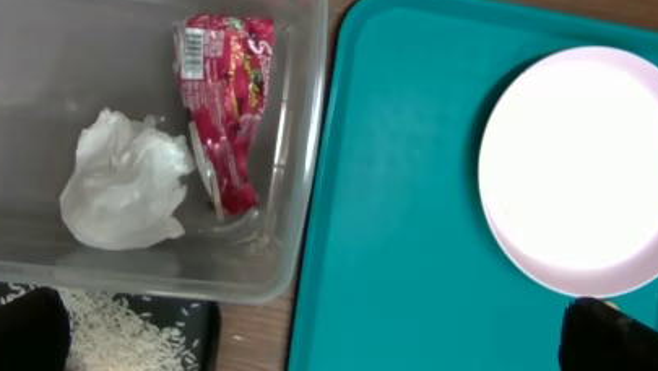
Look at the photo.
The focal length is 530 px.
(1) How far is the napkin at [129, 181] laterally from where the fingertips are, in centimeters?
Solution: 11.2 centimeters to the left, more or less.
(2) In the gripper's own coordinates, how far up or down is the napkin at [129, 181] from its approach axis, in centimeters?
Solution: The TCP, moving up or down in the gripper frame to center on the napkin at [129, 181], needs to go 9.3 centimeters down.
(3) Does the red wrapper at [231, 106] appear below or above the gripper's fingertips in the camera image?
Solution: In the camera image, the red wrapper at [231, 106] is above the gripper's fingertips.
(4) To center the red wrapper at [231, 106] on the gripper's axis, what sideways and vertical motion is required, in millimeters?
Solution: Move the gripper 58 millimeters to the left and 72 millimeters down.
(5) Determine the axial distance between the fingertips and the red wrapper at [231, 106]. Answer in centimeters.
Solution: It's 26.2 centimeters.
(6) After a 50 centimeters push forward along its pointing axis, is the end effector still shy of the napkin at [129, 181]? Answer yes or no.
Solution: No.
